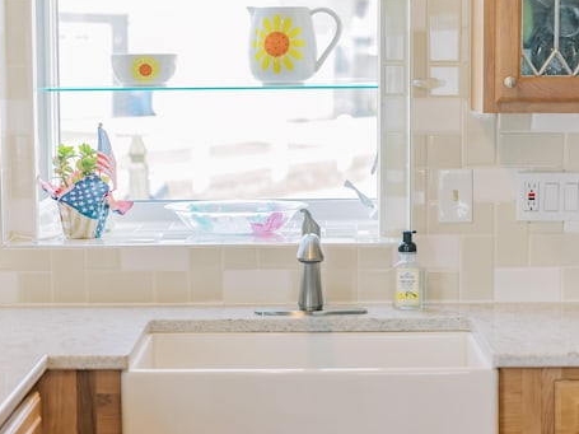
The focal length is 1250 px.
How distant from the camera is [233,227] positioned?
3005 millimetres

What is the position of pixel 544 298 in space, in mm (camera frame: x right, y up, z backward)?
(586, -188, -2877)

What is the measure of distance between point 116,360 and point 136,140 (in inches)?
34.3

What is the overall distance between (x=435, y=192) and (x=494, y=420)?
2.16 feet

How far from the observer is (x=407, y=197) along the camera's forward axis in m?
2.89

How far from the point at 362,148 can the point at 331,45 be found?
30 centimetres

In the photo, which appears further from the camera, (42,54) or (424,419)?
(42,54)

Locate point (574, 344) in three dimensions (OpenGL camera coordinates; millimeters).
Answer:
(560, -250, -2450)

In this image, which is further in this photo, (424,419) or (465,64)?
(465,64)

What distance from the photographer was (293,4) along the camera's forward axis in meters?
3.06

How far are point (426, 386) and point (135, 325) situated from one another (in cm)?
66

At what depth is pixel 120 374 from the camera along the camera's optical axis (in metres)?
2.38

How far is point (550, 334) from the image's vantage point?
2540 mm

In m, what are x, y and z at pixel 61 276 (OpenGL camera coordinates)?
(-0.52, -0.14, -2.88)

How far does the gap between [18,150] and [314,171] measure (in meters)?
0.72

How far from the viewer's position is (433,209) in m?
2.87

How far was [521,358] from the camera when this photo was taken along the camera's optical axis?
237cm

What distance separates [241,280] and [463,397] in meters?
0.70

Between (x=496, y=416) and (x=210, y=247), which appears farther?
(x=210, y=247)

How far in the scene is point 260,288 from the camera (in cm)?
288

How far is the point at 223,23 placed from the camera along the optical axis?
309 centimetres
